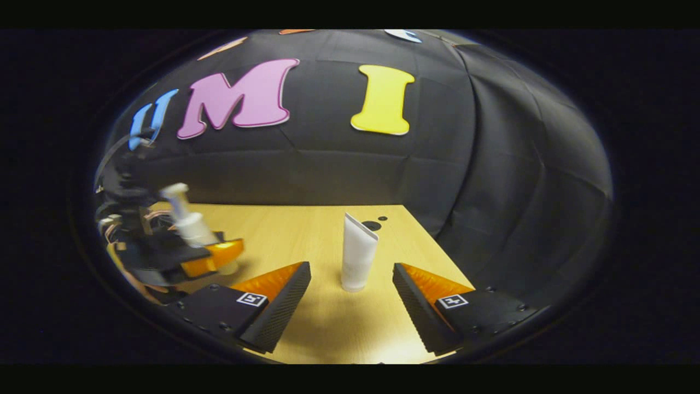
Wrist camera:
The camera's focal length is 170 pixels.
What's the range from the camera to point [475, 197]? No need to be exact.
That's 49 centimeters.
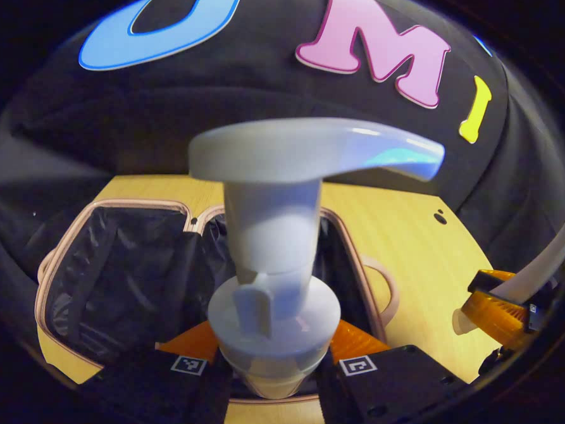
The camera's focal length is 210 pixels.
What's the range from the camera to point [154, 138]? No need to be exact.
That's 33 centimeters.
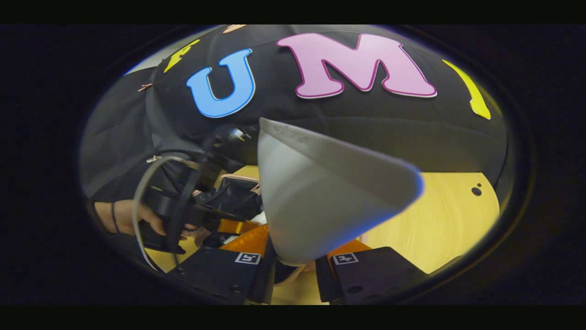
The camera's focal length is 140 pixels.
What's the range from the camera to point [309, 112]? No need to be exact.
That's 33 centimeters.
